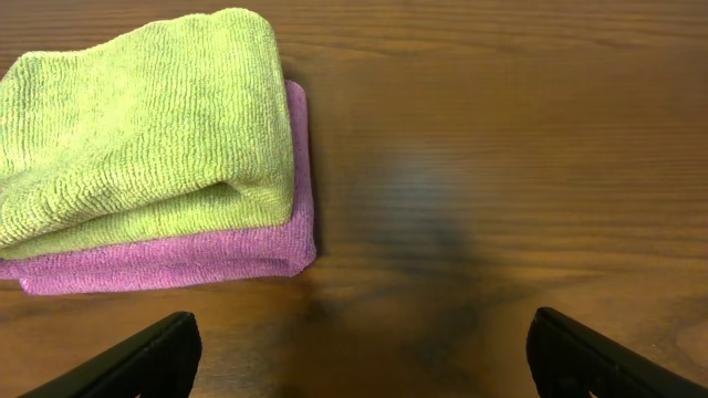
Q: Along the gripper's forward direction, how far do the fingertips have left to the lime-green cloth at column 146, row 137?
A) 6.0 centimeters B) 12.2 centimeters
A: A) 6.0 centimeters
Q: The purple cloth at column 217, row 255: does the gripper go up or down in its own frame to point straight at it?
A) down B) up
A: A) down
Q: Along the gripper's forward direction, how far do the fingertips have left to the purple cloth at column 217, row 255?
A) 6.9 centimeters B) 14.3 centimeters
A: A) 6.9 centimeters
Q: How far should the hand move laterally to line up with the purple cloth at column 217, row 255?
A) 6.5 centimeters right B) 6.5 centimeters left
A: B) 6.5 centimeters left
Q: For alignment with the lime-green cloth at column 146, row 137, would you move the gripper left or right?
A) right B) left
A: B) left
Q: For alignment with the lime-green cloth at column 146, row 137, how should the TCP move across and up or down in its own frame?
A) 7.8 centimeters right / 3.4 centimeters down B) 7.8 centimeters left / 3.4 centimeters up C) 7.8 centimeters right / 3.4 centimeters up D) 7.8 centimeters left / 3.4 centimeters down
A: B) 7.8 centimeters left / 3.4 centimeters up
